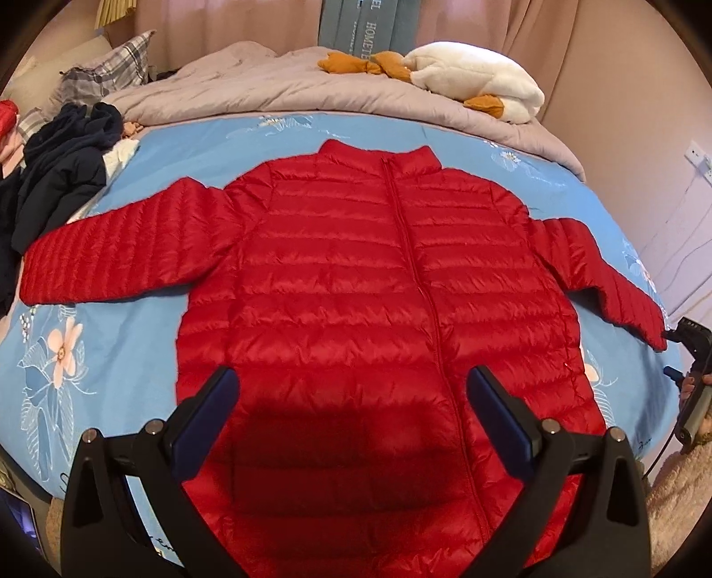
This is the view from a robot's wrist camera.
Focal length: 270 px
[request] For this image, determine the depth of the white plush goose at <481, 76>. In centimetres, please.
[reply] approx. 54.7 centimetres
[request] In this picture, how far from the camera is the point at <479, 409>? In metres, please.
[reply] approx. 0.094 metres
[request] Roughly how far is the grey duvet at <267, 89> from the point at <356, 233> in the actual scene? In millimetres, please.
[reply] approx. 555 millimetres
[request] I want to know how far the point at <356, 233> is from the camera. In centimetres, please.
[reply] approx. 27.9 centimetres
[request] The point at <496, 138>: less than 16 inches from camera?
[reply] nope
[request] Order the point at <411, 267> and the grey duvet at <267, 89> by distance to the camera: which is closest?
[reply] the point at <411, 267>
